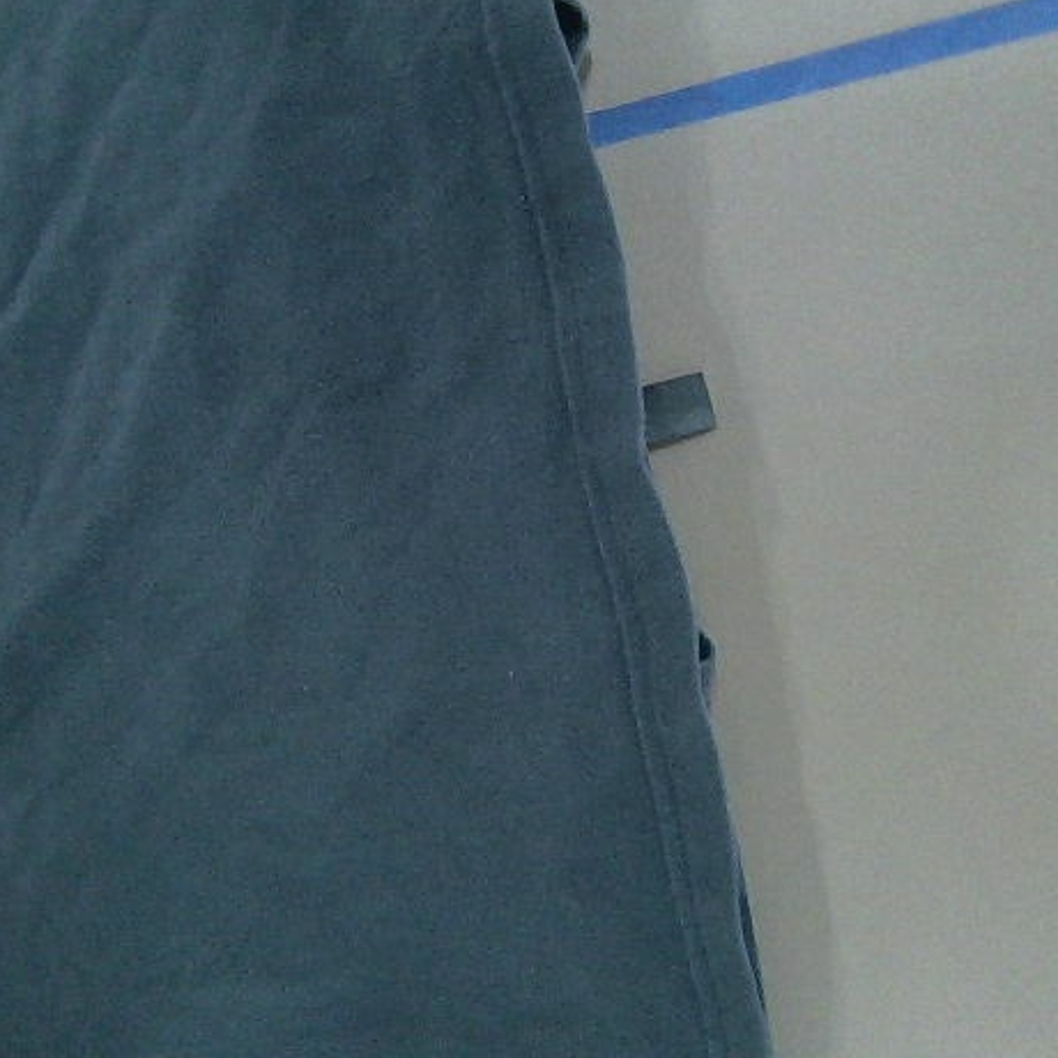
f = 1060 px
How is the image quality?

The image is dim, grainy and a little soft.

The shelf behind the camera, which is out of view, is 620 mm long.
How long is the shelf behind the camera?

The shelf behind the camera is 620 mm long.

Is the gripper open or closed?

Can't tell; no gripper is visible.

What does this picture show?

A dark blue-grey piece of fabric with a stitched edge lies on a pale surface, with a small grey tab poking out from its side and a strip of blue tape nearby.

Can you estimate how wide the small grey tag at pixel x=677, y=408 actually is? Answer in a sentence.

I'd say 1.8 cm.

